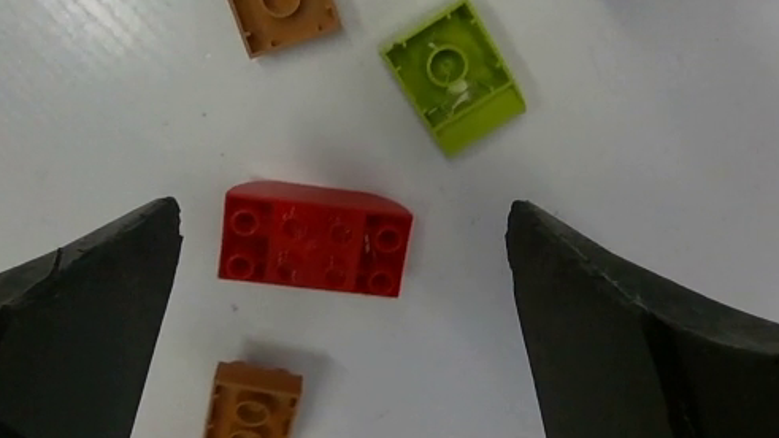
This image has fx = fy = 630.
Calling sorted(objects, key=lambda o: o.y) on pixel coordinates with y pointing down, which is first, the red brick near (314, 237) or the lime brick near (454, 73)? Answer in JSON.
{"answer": "the lime brick"}
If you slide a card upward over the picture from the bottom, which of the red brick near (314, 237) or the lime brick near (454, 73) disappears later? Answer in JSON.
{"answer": "the lime brick"}
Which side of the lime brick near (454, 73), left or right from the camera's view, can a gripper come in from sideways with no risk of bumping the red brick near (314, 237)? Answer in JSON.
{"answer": "right"}
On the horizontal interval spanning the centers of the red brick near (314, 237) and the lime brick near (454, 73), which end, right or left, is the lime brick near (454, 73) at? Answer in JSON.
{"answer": "right"}
